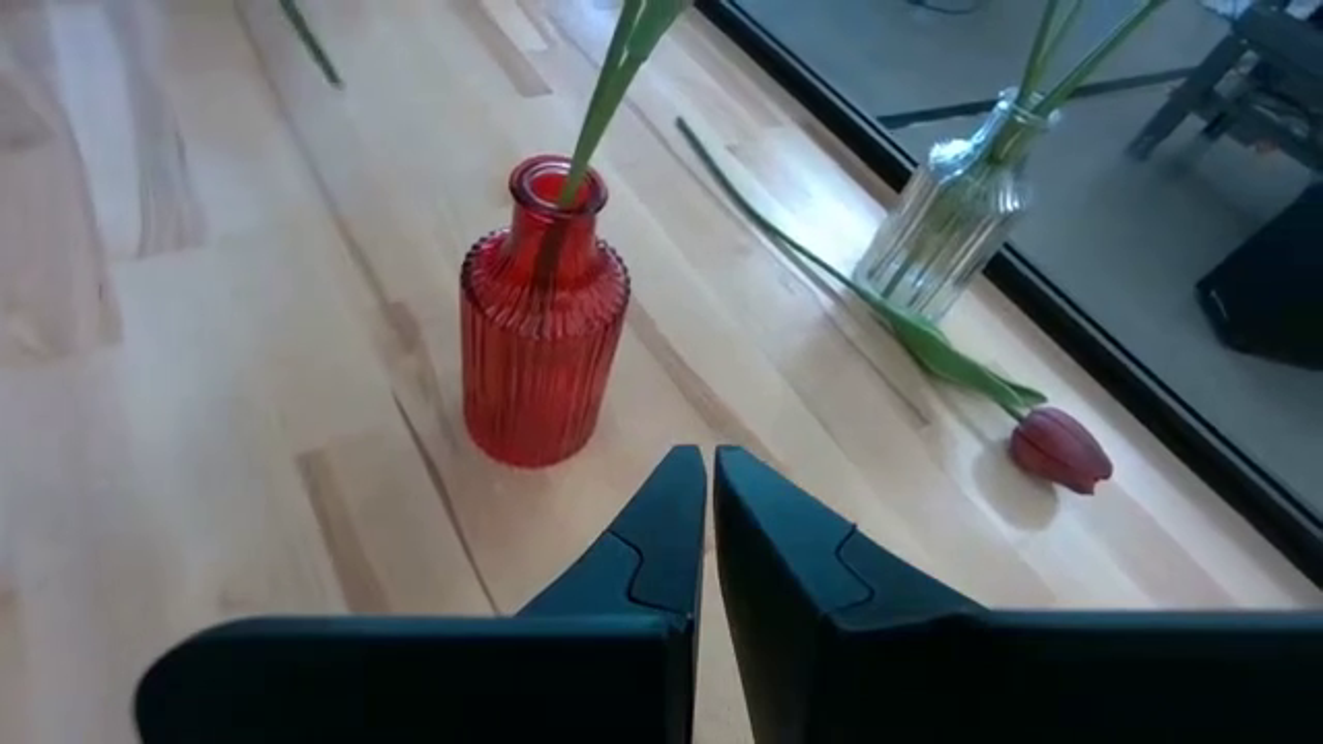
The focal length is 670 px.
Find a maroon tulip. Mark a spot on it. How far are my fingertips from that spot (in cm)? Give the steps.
Where the fingertips would meet: pixel (722, 479), depth ≈ 10.9 cm
Maroon tulip: pixel (1059, 447), depth ≈ 31.9 cm
Ahead = object depth - fingertip depth = 31.9 - 10.9 = 21.0 cm
Right of the fingertips ≈ 18.2 cm
Down from the fingertips ≈ 2.1 cm
Total distance = √(ahead² + right² + down²) = √(21.0² + 18.2² + 2.1²) = 27.9 cm
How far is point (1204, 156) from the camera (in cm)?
262.8
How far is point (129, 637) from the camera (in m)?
0.216
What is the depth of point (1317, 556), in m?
0.335
